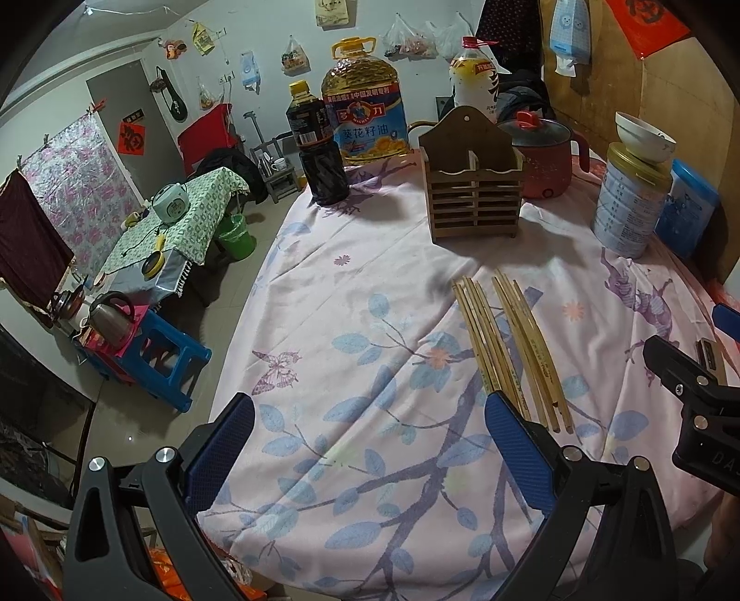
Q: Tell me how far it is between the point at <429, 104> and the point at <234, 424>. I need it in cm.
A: Approximately 271.8 centimetres
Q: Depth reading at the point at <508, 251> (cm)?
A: Approximately 39.1 centimetres
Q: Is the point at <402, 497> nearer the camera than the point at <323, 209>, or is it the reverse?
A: The point at <402, 497>
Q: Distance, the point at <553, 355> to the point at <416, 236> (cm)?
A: Approximately 27.9 centimetres
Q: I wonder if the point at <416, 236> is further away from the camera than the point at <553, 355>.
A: Yes
